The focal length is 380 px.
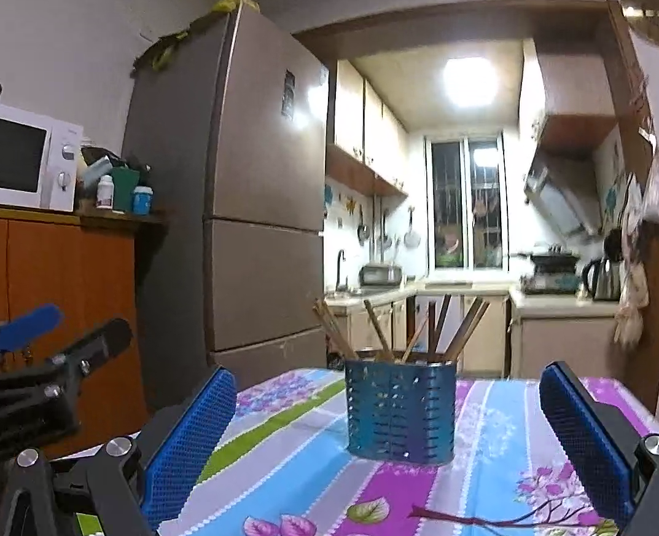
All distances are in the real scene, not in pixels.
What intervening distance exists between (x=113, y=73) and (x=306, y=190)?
3.078 feet

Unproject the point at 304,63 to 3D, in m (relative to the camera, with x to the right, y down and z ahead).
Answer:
(-0.112, -0.748, 1.257)

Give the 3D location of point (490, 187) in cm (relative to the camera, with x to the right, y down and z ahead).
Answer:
(153.4, -77.4, 335.5)

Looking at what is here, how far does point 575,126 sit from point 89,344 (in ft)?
6.509

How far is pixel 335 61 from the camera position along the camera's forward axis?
6.021 ft

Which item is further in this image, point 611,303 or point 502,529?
point 611,303

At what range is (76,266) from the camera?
82.2 cm

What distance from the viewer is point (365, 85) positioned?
2.474 m

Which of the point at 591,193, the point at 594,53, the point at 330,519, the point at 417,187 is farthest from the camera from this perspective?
the point at 417,187

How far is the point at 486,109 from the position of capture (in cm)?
287.2

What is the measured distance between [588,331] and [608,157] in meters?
0.952

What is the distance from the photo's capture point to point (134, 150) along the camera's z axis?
47.87 inches

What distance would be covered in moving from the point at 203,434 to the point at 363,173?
2716 millimetres

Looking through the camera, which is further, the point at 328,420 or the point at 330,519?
the point at 328,420

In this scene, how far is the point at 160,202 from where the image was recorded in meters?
1.092

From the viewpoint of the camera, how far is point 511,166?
319.6 cm

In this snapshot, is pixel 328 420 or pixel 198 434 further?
pixel 328 420

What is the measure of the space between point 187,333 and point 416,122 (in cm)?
301.3

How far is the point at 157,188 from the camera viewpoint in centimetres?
110.5

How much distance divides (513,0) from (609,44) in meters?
0.484

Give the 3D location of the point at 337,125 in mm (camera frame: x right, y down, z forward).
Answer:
(30, -817, 2074)

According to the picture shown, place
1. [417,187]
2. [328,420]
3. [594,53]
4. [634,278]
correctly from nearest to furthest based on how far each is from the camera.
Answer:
[328,420], [634,278], [594,53], [417,187]

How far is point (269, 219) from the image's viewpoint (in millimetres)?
1143
